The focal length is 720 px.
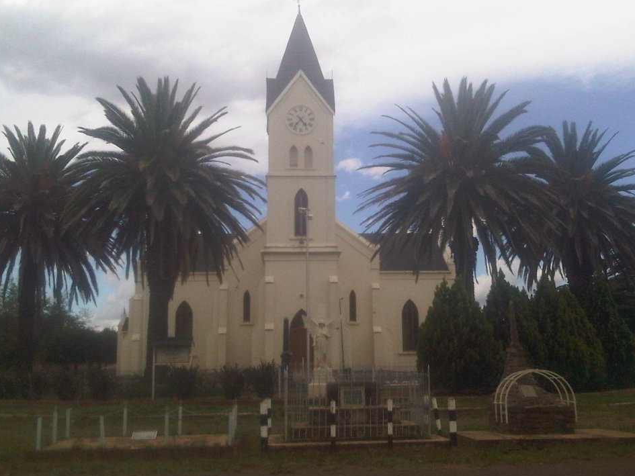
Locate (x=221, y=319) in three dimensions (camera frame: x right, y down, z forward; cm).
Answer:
(-589, 502, 4438)

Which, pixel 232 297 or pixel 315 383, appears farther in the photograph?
pixel 232 297

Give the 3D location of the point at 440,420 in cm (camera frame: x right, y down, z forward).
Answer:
(347, 516, 2045)

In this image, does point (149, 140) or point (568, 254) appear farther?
point (568, 254)

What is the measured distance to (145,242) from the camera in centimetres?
3102

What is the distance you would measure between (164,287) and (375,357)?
669 inches

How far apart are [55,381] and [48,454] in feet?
46.0

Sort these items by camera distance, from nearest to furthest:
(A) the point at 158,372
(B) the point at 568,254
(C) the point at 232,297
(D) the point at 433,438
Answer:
(D) the point at 433,438
(A) the point at 158,372
(B) the point at 568,254
(C) the point at 232,297

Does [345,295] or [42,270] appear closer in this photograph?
[42,270]

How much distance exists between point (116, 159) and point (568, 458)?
74.8 ft

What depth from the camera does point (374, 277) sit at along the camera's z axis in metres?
45.9

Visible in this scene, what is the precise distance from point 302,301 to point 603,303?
664 inches

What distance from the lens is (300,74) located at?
149ft

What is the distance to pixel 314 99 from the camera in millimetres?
45465

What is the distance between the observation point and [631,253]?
3652 cm

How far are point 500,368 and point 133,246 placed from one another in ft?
54.2

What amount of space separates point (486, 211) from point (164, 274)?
14.4m

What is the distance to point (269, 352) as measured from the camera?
42.0 metres

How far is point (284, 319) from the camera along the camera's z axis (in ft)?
140

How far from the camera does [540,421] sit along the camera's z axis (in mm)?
17234

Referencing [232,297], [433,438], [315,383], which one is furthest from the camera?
[232,297]

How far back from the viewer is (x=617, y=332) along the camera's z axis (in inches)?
1410

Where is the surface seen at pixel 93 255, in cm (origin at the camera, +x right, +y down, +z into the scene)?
(-1002, 78, 3244)
